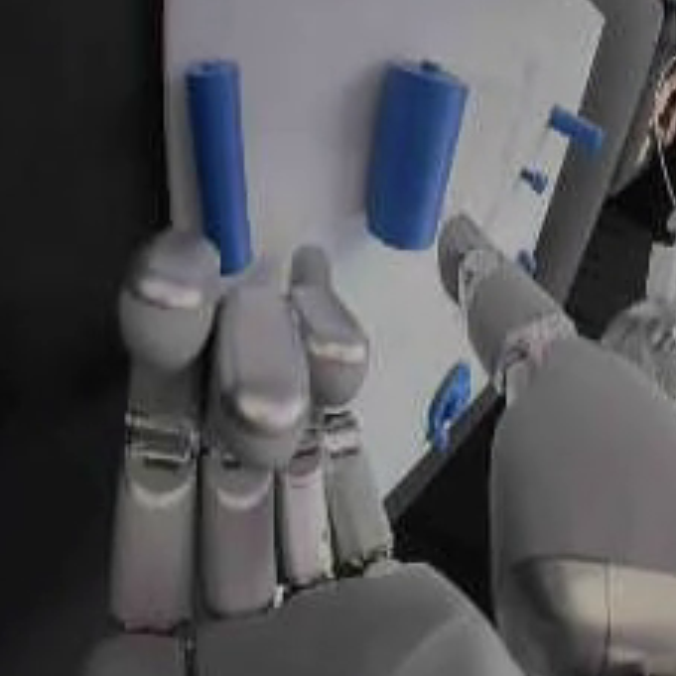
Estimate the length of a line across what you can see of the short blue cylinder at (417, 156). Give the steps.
Physical span ≈ 3.0 cm
Endpoints: (374, 149), (451, 162)
Apparent span = √((451 - 374)² + (162 - 149)²) = 78 px
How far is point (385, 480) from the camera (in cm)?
36.3
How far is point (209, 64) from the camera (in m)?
0.093
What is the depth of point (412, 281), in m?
0.238
